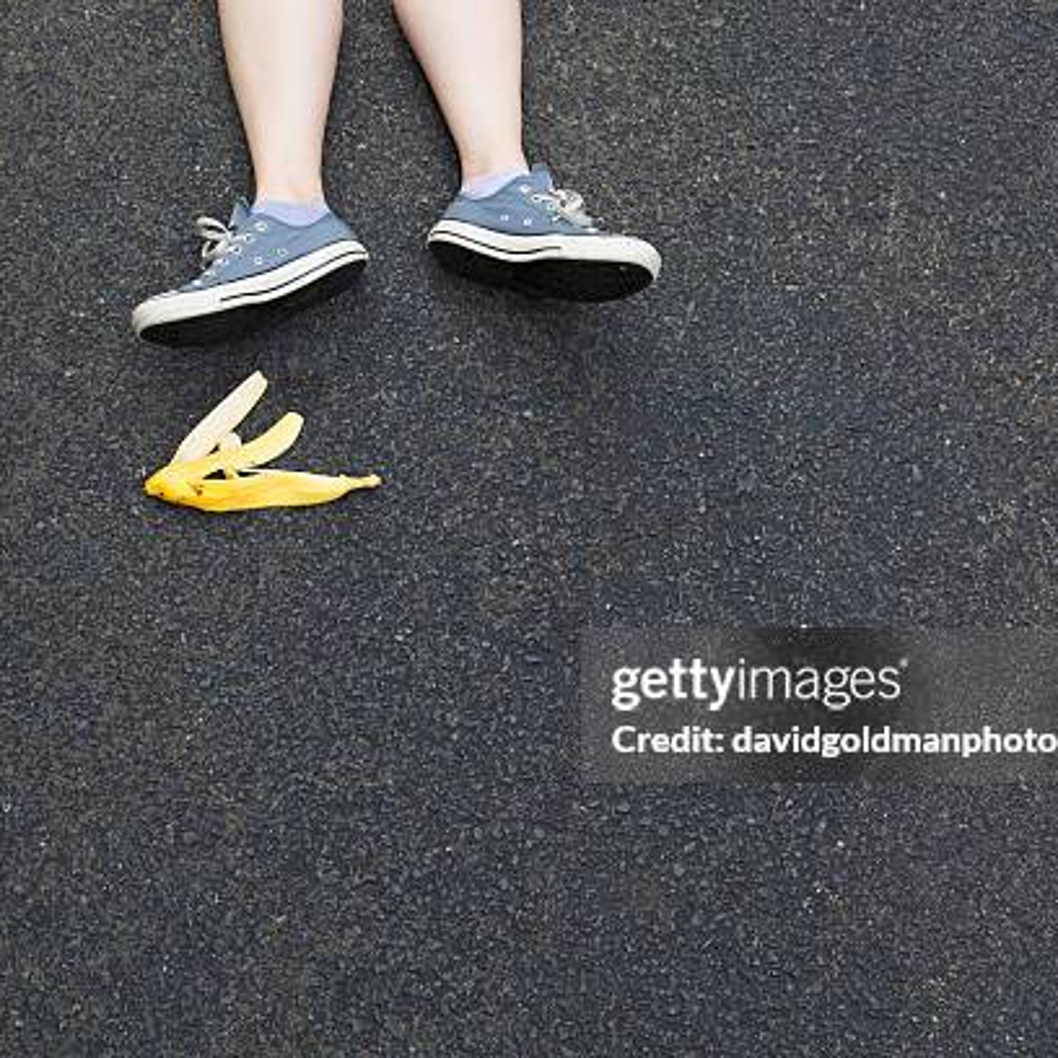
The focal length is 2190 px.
Question: Give me the depth of the blue sneaker @ (252, 276). Measure in meters. Roughly is fine.
Answer: approx. 2.2 meters

Question: What's the distance from my viewpoint to pixel (421, 740)? Measure in meters. Roughly is fine.
Answer: approx. 2.2 meters

Question: Give the depth of pixel (400, 745) relative to the camera. Measure in meters. Roughly is fine.
Answer: approx. 2.2 meters

Question: How far away does the sneaker sole @ (250, 299) sit from the point where this was shot? Measure in meters. Roughly is fine.
Answer: approx. 2.2 meters

Question: Is the banana peel @ (245, 462) more than 1 meter from where the picture was taken? Write 1 for yes and 0 for no.
Answer: 1

Question: What's the range from the camera to pixel (849, 213)? Measure in meters. Roughly is fine.
Answer: approx. 2.3 meters

Question: For this image, is pixel (203, 102) less than 4 meters away from the camera? Write 1 for yes and 0 for no.
Answer: 1

